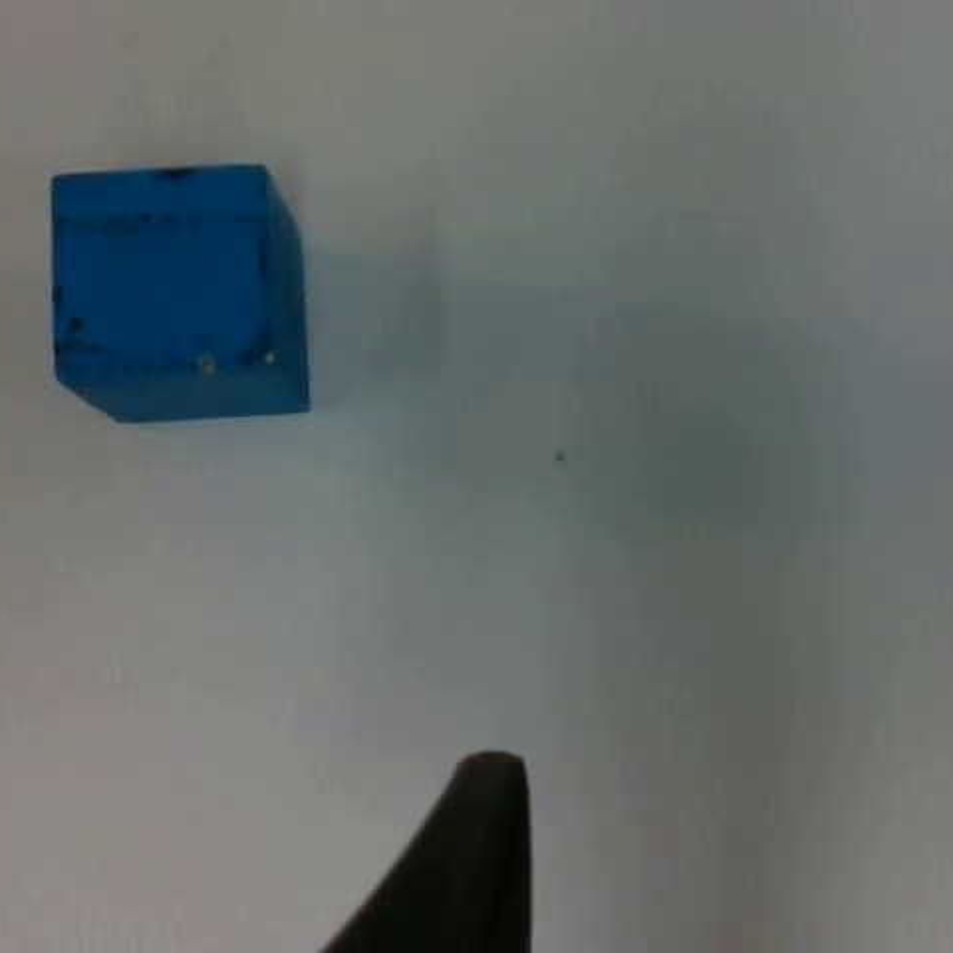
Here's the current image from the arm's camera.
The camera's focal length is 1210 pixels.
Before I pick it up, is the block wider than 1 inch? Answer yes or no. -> yes
